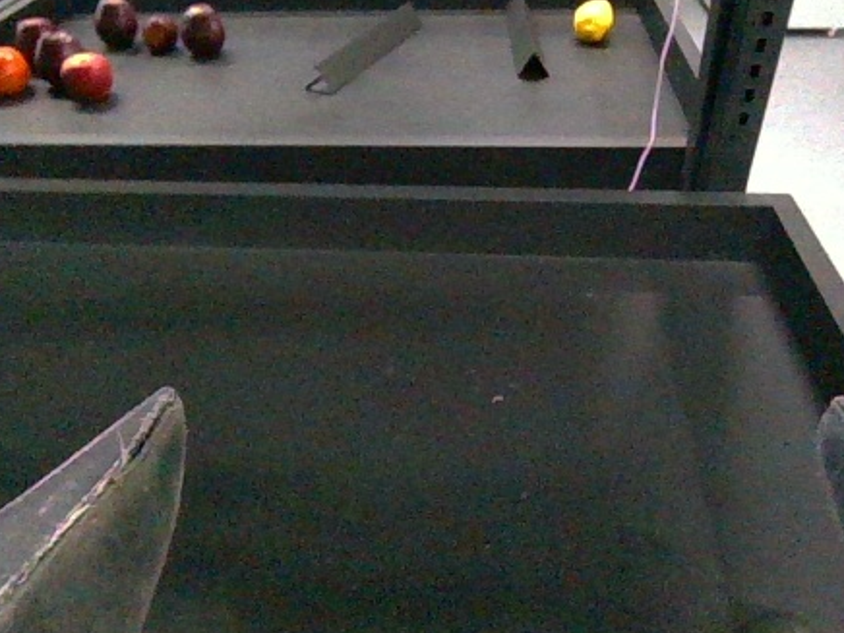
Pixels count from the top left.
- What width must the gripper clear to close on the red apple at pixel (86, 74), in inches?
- 3.0 in
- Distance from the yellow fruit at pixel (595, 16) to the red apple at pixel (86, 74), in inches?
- 32.9 in
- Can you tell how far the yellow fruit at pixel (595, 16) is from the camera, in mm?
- 1319 mm
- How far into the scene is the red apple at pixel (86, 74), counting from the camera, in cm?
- 119.6 cm
